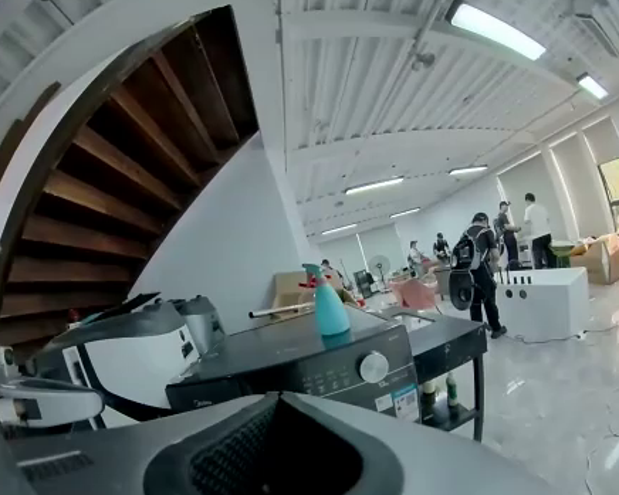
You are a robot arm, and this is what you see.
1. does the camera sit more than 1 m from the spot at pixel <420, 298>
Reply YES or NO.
YES
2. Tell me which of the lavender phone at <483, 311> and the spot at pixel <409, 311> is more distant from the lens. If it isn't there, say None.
None
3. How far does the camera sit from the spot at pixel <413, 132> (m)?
~3.04 m
